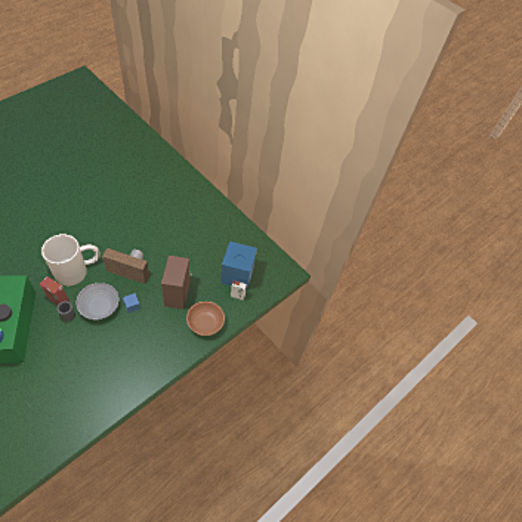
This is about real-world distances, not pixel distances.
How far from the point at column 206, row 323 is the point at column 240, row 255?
17.1cm
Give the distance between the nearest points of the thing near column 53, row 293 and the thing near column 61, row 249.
2.2cm
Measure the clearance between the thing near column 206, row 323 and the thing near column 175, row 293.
1.8cm
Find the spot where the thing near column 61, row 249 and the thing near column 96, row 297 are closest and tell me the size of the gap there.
3.7cm
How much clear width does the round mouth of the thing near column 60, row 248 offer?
7.2cm
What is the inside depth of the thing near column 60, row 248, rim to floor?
8.8cm
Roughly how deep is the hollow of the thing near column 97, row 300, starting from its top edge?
2.4cm
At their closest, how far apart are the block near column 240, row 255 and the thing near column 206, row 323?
7.0cm
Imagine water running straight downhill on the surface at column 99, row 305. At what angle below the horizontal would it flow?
0 degrees
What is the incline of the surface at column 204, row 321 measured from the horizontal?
1 degree
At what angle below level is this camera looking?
55 degrees
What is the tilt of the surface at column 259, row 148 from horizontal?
90 degrees
